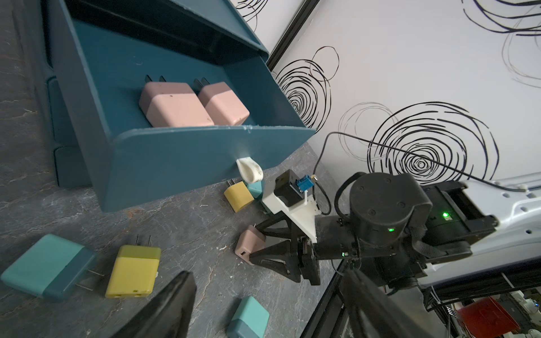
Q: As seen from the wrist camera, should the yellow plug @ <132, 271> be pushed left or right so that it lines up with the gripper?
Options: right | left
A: right
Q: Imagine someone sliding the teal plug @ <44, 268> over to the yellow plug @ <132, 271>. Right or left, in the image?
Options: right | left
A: right
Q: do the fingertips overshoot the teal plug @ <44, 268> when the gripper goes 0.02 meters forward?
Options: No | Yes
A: No
